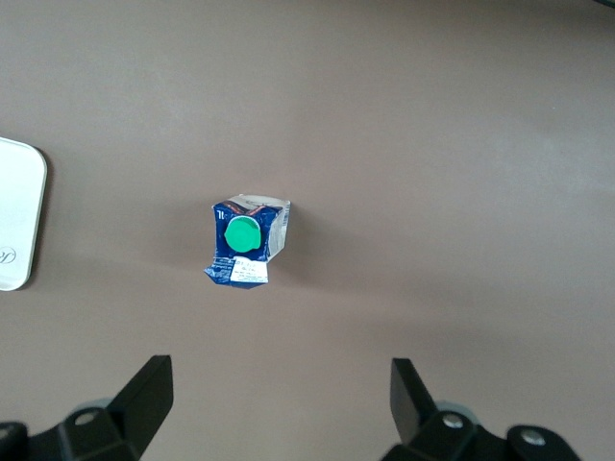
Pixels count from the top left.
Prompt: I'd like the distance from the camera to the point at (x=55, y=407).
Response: About 0.587 m.

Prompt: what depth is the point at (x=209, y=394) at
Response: Its depth is about 0.584 m.

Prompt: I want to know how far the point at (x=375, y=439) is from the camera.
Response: I'd estimate 0.595 m.

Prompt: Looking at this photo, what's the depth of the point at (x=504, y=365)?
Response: It's 0.576 m away.

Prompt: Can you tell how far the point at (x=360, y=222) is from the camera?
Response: The depth is 0.544 m.

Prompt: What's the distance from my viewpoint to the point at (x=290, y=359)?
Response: About 0.575 m.

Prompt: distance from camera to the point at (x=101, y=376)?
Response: It's roughly 0.580 m from the lens.

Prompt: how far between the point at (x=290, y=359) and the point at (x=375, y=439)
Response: Estimated: 0.193 m.

